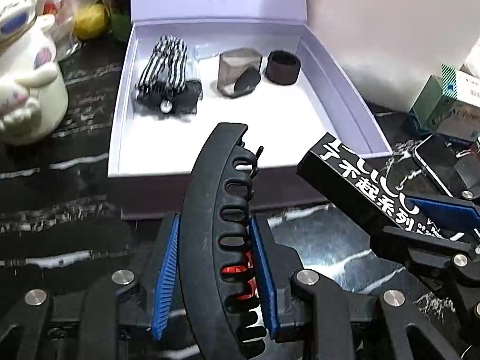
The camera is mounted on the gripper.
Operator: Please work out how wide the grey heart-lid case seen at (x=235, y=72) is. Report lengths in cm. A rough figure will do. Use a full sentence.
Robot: The grey heart-lid case seen at (x=235, y=72) is roughly 5 centimeters across.
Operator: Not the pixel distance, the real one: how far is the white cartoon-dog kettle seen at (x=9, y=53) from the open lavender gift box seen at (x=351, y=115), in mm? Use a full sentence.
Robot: The distance separating the white cartoon-dog kettle seen at (x=9, y=53) and the open lavender gift box seen at (x=351, y=115) is roughly 316 millimeters.
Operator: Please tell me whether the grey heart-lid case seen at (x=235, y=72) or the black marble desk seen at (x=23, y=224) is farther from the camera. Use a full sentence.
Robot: Looking at the grey heart-lid case seen at (x=235, y=72) and the black marble desk seen at (x=23, y=224), the one further back is the grey heart-lid case.
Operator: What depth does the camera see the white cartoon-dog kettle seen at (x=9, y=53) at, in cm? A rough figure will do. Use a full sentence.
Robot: Relative to the camera, the white cartoon-dog kettle seen at (x=9, y=53) sits at a depth of 19 centimeters.
